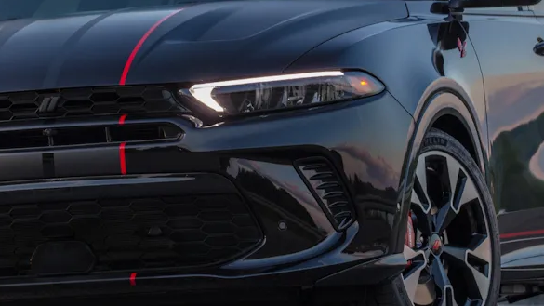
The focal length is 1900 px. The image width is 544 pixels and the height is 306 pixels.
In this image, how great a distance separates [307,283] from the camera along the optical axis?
558 cm

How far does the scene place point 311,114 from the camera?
5.58 m

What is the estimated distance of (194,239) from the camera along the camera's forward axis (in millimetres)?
5557

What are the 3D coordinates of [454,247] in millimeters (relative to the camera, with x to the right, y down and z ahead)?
(603, 314, 6291)

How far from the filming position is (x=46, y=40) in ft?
19.5

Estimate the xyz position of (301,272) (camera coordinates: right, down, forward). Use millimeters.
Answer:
(87, 351, 5554)

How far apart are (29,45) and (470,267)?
63.8 inches

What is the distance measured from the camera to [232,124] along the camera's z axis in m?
5.53

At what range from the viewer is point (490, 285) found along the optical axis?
250 inches

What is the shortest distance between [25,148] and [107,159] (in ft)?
0.89

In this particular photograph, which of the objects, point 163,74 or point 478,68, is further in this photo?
point 478,68

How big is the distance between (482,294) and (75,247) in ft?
4.84

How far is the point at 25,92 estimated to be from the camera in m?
5.67

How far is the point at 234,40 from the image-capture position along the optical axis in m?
5.75

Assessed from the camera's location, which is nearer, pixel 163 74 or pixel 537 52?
pixel 163 74

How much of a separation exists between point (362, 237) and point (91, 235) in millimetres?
797

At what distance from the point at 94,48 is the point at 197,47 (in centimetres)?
32

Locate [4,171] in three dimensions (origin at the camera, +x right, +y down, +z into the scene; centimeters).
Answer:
(-79, 6, 561)

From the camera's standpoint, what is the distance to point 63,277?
561cm

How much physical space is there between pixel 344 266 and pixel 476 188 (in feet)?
3.11

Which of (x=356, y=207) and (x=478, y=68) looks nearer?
(x=356, y=207)
